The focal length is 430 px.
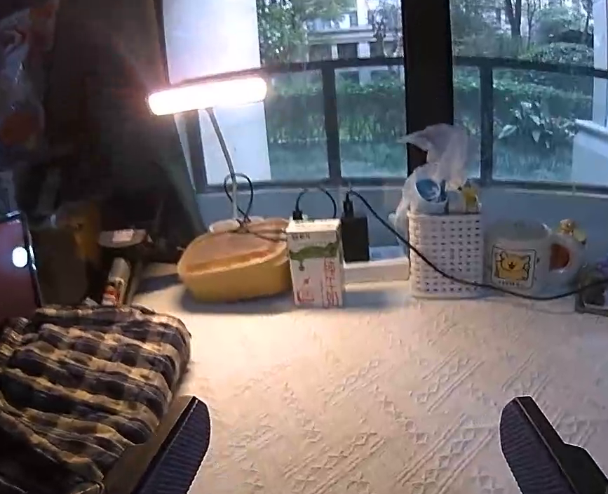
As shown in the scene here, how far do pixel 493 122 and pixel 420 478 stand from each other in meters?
2.031

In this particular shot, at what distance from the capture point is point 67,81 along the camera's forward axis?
639mm

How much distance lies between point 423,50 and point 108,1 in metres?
0.490

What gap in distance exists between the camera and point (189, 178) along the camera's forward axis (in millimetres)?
670

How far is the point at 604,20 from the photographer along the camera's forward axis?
199.4 centimetres

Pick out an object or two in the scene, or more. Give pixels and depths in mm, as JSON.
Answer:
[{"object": "mug", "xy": [529, 255], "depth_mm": 498}, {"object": "carton", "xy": [317, 262], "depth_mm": 551}, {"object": "white basket", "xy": [444, 255], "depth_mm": 527}, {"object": "yellow basin", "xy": [235, 262], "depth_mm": 579}]

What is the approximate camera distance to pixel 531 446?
83 mm

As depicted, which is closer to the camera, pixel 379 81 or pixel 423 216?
pixel 423 216

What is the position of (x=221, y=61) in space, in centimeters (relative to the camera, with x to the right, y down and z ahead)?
(-43.0, -93.7, 201.8)

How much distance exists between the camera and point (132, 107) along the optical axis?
0.606 m

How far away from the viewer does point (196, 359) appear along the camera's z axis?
48.1 cm

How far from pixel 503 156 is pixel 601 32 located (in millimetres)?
1272

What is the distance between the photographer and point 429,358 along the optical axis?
43.1 centimetres

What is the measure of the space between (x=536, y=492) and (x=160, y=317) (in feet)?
1.442

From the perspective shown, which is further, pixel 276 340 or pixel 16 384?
pixel 276 340

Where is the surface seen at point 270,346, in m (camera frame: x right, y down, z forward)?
(-0.040, 0.115, 0.494)

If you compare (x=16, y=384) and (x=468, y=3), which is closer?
(x=16, y=384)

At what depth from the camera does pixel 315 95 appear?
2.126 meters
